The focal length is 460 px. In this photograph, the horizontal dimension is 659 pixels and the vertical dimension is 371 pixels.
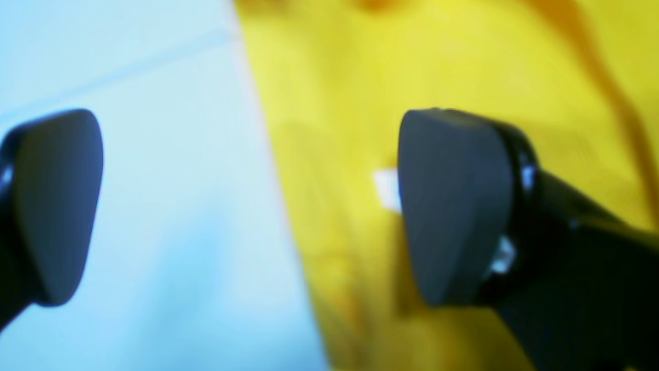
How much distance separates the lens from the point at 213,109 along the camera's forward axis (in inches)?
7.13

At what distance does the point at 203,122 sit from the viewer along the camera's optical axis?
0.601 ft

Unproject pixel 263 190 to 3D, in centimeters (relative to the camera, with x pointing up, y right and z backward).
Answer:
(-0.2, -2.6, -17.7)

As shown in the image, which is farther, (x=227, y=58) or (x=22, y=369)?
(x=22, y=369)

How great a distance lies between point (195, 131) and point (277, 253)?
60 millimetres

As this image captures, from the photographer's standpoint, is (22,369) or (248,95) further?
(22,369)

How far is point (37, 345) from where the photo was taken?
24.2 centimetres

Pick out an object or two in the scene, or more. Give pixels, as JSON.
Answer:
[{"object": "small white tag", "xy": [386, 187]}, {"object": "blurred shirt", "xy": [522, 34]}]

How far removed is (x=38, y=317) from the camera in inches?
9.43

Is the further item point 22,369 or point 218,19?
point 22,369

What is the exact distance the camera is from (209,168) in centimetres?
18.5

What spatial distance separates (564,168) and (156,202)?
0.500 feet

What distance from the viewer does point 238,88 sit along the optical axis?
0.176m

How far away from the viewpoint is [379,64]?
0.156 metres

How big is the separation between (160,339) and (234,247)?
0.062 metres

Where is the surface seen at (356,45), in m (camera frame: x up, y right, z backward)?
(0.048, 0.009, -0.157)

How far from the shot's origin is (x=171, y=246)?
197 millimetres
